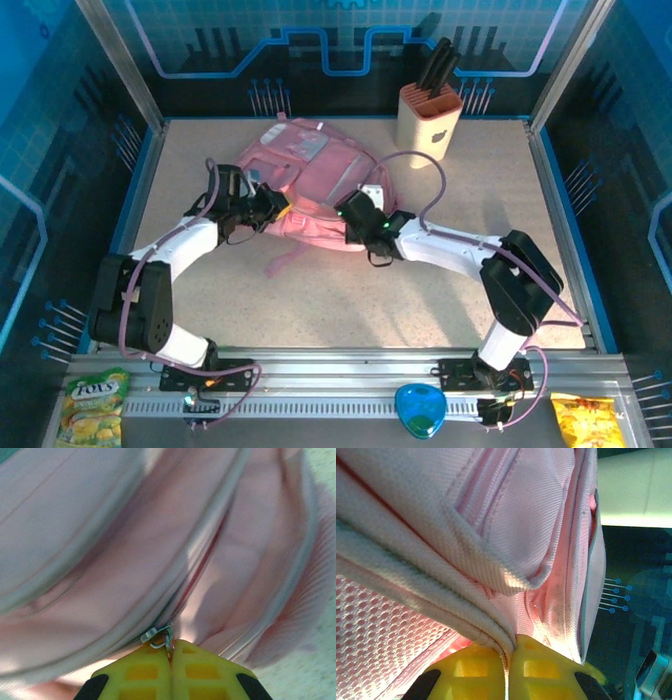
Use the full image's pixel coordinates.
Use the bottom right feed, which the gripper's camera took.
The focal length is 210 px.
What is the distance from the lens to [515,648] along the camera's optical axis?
7.8 centimetres

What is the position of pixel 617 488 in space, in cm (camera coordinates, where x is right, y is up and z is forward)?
(20.3, 15.2, 36.3)

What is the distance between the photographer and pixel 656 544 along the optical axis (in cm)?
70.6

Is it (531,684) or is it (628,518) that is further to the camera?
(628,518)

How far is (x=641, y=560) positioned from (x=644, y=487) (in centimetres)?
47.0

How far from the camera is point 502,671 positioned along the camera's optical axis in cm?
6.3

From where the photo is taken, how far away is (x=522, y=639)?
0.275 ft

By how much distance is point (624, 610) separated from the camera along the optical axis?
2.365 feet

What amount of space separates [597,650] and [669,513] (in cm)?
56.3

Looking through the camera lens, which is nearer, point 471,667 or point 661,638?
point 471,667

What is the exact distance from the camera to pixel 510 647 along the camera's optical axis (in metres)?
0.076

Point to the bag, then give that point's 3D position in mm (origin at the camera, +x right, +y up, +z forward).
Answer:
(505, 649), at (0, -28, 75)

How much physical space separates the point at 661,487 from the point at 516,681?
40.3 centimetres

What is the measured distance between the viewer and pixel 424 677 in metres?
0.060

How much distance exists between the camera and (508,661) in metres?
0.070

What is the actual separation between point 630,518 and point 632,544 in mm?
454

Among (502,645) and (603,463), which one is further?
(603,463)

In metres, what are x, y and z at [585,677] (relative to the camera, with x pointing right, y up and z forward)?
(0.024, -0.031, 0.060)
